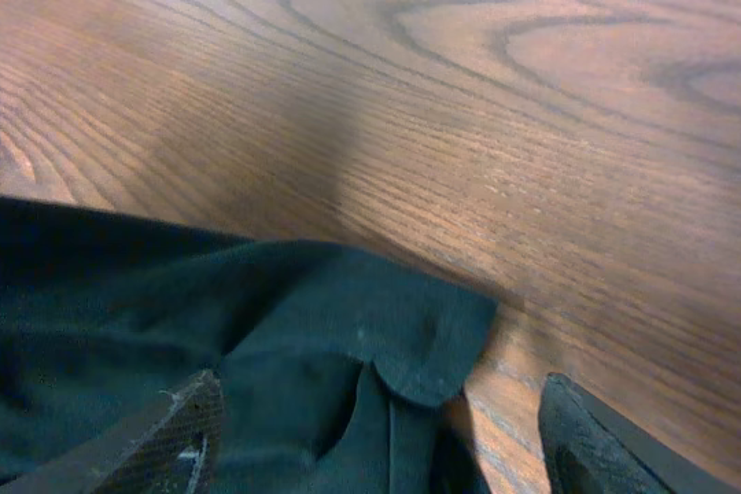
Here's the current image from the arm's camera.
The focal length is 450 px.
How distant is the black fabric seen at 106,302 from the gripper fingertips? In centimeters, please. Format: JSON
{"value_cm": 23.2}
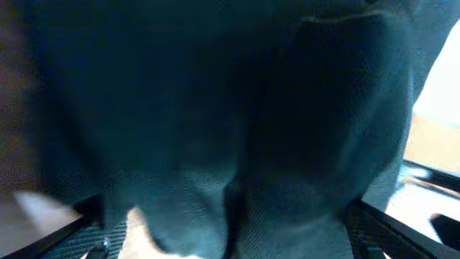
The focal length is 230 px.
How distant is the black garment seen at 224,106 from the gripper fingertips? In centimeters, please. Format: JSON
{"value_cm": 4.3}
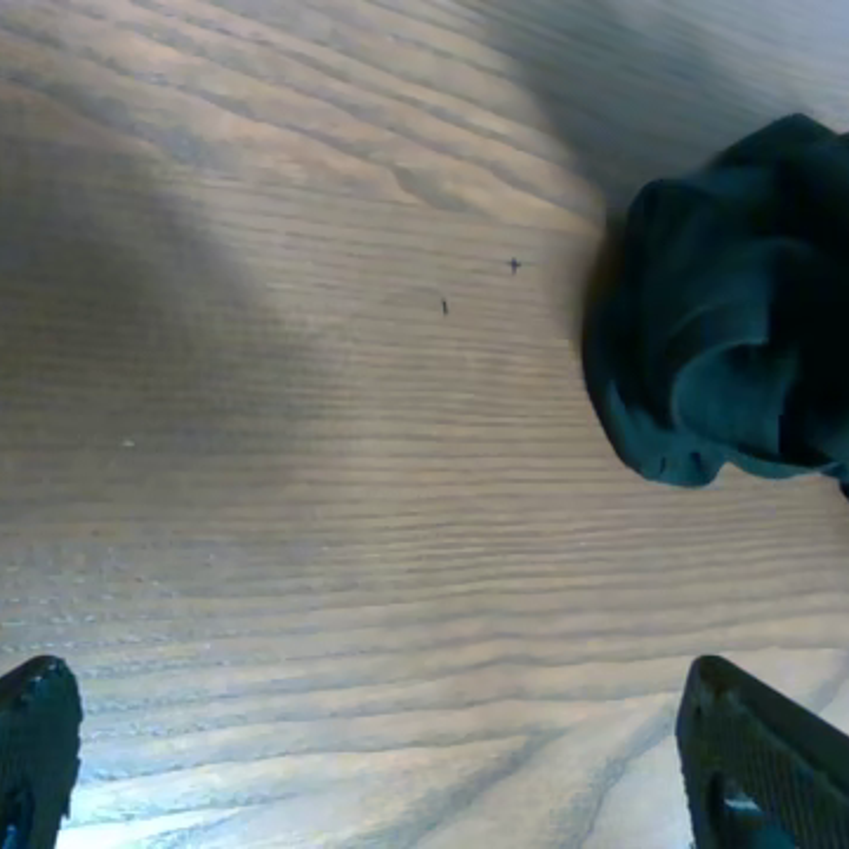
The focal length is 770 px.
How distant is the black garment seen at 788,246 from the gripper fingertips? In centimeters, please. Format: JSON
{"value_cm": 24.0}
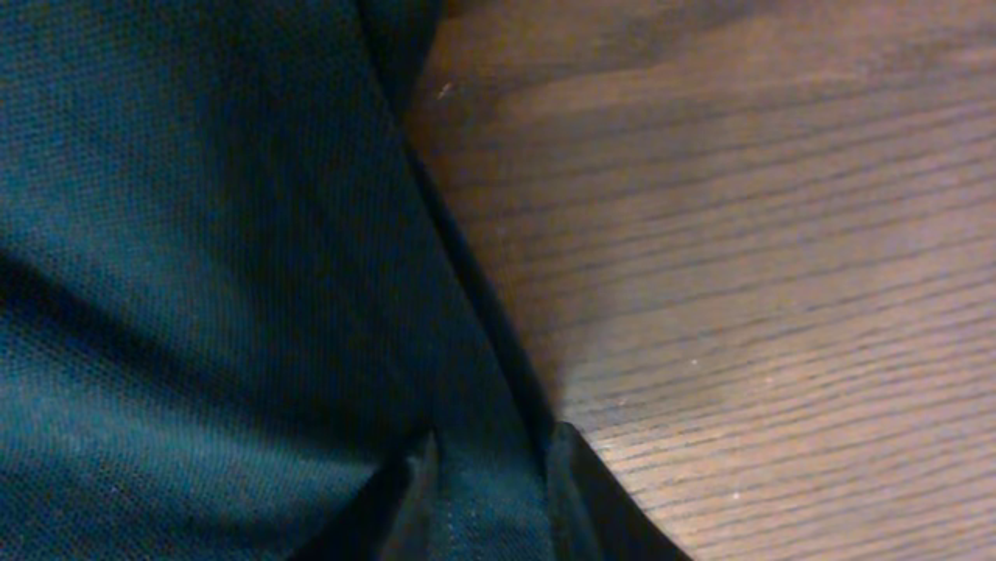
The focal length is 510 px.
How distant is the black garment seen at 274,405 from the gripper fingertips? In centimeters, please. Format: JSON
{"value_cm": 4.1}
